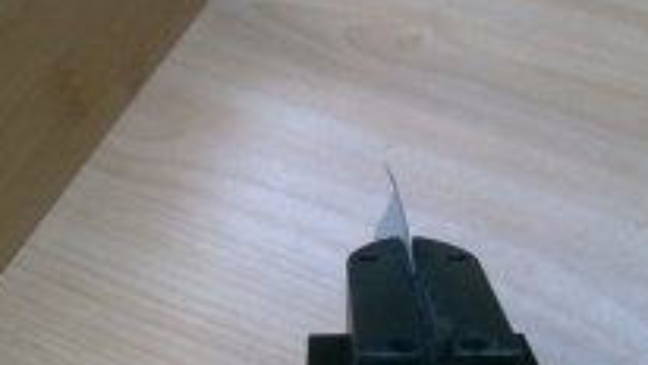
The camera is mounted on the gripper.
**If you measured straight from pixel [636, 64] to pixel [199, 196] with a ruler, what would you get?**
approx. 148 mm

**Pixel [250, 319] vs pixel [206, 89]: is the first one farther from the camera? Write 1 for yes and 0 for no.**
0

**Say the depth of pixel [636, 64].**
approx. 224 mm

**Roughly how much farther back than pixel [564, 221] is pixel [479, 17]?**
approx. 47 mm

